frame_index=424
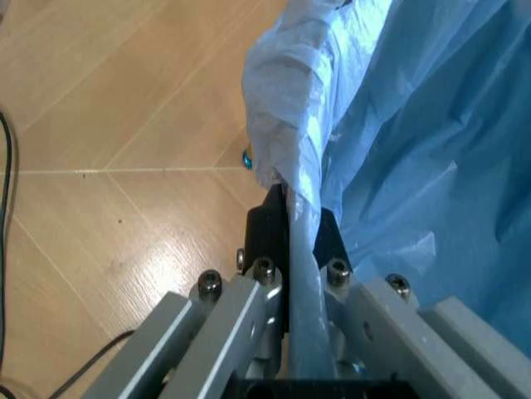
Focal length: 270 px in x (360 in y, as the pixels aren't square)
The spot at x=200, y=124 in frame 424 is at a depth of 0.556m.
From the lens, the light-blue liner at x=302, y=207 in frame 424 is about 0.102m away.
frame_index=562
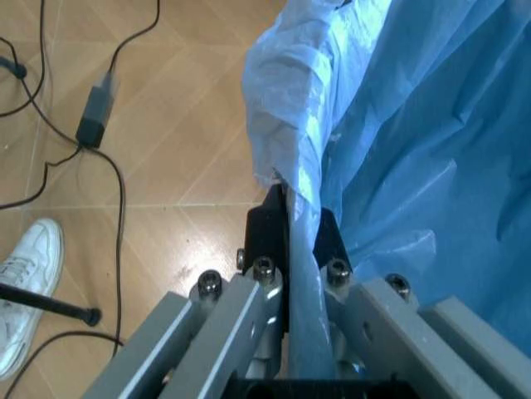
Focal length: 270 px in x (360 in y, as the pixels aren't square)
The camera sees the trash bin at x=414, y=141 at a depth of 0.206m.
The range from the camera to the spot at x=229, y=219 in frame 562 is 0.737m.
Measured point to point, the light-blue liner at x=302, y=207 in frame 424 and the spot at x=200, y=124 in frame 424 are 0.491m apart.
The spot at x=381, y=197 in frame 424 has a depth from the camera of 0.220m.
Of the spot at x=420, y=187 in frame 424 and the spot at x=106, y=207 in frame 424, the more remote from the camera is the spot at x=106, y=207 in frame 424.
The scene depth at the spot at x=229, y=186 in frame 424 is 0.539m.
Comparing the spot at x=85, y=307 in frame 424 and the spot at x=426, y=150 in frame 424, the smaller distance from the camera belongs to the spot at x=426, y=150 in frame 424.
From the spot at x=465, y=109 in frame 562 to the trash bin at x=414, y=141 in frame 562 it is 0.034m.
